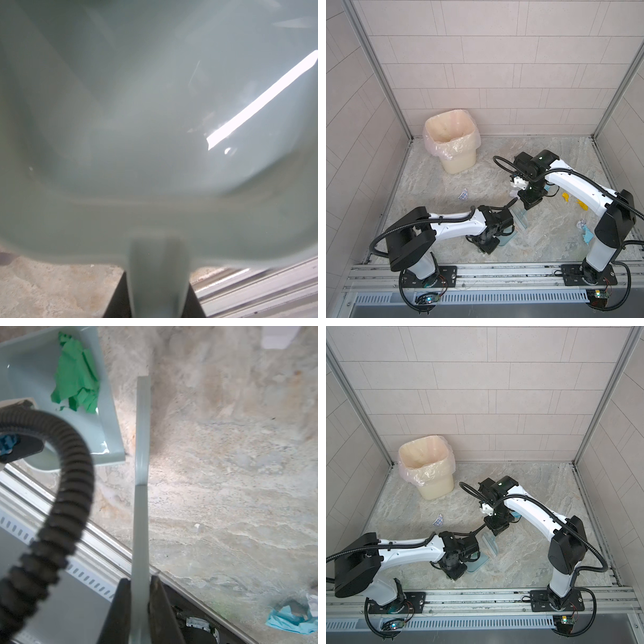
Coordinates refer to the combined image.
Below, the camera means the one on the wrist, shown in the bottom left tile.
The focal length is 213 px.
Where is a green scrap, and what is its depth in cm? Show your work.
Position in the image: (76, 378)
Edge pixels: (56, 370), (96, 375)
Span in pixels = sqrt((96 - 56)^2 + (375 - 370)^2) = 40 px
True span ≈ 3.5 cm
Depth = focal length * true span / span in pixels = 213 * 3.5 / 40 = 18.6 cm
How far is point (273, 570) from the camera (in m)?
0.267
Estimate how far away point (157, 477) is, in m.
0.244
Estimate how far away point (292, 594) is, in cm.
27.9
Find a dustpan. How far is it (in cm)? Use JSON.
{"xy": [24, 372], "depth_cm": 22.1}
